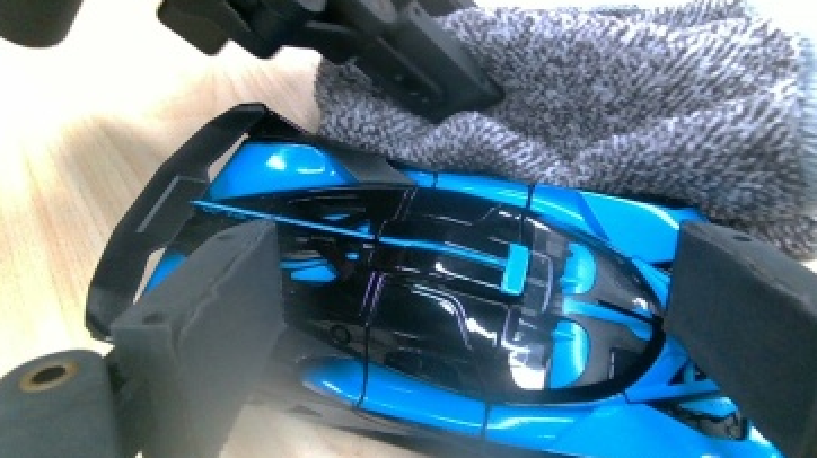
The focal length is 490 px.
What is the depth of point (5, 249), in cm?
15.1
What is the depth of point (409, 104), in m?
0.14
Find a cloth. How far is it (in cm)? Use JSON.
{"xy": [669, 107], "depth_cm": 11.6}
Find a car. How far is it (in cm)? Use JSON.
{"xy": [475, 285], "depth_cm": 9.6}
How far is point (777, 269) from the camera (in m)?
0.07
